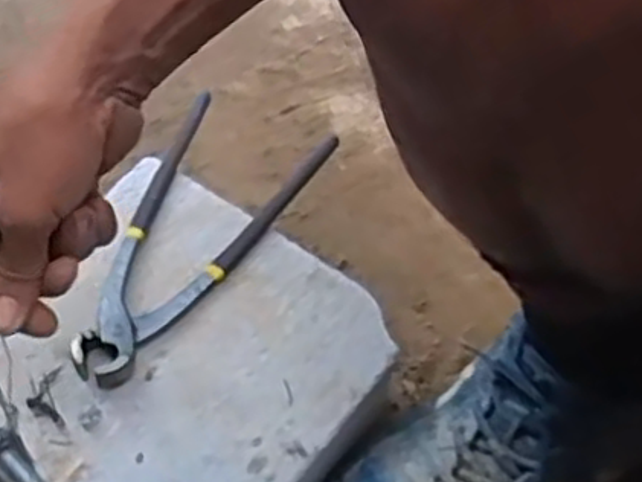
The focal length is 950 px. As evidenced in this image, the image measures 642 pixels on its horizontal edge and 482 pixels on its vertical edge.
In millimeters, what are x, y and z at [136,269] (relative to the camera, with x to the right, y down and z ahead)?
(-105, 16, 526)

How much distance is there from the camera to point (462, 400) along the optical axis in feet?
1.690

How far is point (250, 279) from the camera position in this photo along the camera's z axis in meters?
0.533

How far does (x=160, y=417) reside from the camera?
0.479 metres

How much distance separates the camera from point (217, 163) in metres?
0.679

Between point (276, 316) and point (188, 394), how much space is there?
0.221ft

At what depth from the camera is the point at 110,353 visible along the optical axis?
1.585ft

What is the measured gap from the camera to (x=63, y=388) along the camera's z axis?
0.481 m

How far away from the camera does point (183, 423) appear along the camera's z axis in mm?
478

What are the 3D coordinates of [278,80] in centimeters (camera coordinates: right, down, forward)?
(-3.5, -12.4, 73.1)

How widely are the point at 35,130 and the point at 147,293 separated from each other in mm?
176

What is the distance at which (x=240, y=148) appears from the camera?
69.0cm

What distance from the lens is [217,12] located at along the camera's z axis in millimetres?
405

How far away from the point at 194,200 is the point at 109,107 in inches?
7.22

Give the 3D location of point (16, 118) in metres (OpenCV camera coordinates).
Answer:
(-0.120, -0.048, 0.359)

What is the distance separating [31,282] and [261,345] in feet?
0.505

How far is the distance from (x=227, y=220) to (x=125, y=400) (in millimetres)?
130
